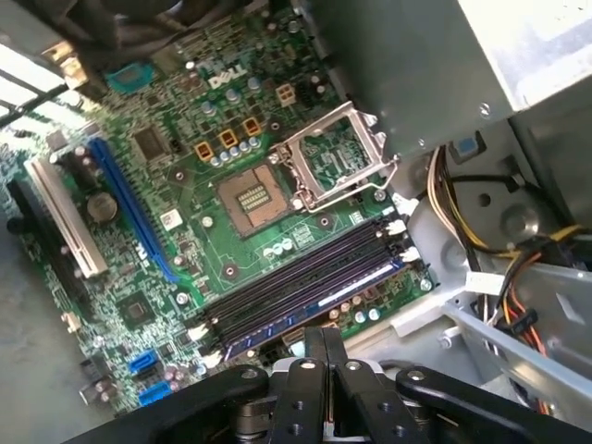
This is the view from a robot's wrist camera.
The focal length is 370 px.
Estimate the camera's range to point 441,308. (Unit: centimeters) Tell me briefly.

From the viewpoint of this photo, point 441,308 is 26.1 cm away.

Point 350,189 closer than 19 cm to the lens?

nope

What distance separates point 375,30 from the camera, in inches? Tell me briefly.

The z-distance from the camera to point 375,30 is 7.1 in.

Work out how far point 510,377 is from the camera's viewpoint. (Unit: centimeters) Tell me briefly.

The distance between the lens and point 510,377 is 22.0 cm.

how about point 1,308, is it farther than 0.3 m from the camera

nope

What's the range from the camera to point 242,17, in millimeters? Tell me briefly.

From the viewpoint of this photo, point 242,17 is 251 mm away.

